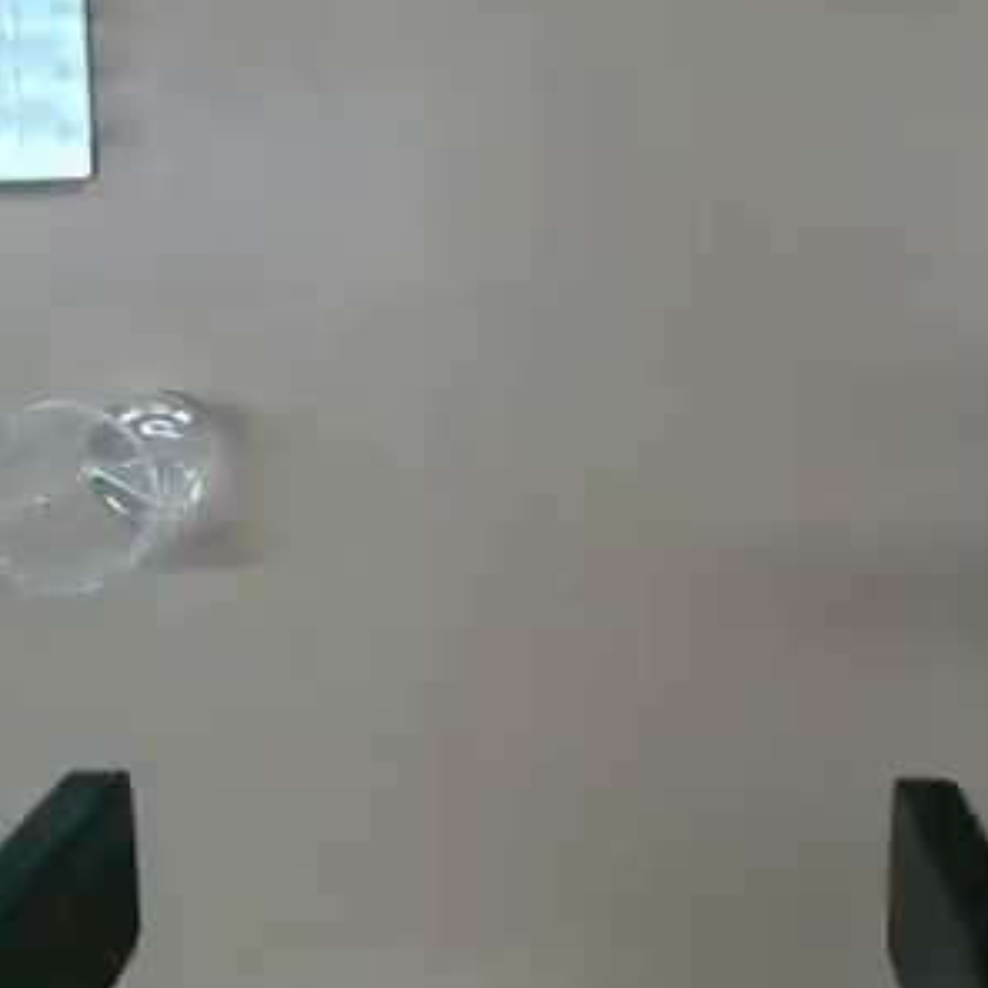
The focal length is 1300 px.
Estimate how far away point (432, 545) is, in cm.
61.6
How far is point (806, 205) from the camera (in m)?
0.599
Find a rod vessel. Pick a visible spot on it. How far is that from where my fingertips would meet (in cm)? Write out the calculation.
Where the fingertips would meet: pixel (521, 799), depth ≈ 15.6 cm
Rod vessel: pixel (91, 492), depth ≈ 61.9 cm
Ahead = object depth - fingertip depth = 61.9 - 15.6 = 46.3 cm
Right of the fingertips ≈ -23.0 cm
Down from the fingertips ≈ 0.4 cm
Straight-line distance = √(ahead² + right² + down²) = √(46.3² + (-23.0)² + 0.4²) = 51.7 cm
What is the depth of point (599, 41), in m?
0.596
